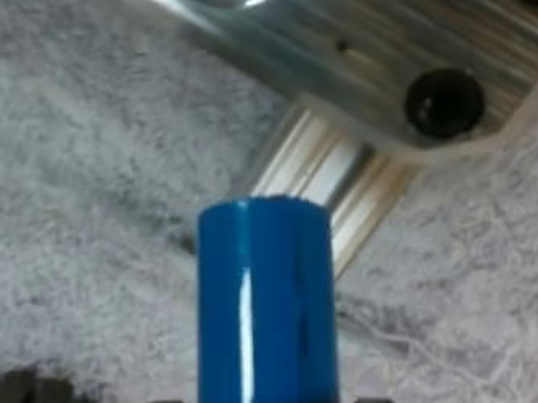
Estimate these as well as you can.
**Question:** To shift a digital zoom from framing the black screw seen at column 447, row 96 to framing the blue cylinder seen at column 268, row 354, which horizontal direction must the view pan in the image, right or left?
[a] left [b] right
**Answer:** [a] left

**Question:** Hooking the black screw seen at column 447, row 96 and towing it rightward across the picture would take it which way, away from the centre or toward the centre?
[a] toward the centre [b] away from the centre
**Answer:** [b] away from the centre

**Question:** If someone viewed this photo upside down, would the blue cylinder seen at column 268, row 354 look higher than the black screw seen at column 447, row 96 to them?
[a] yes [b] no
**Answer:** [a] yes

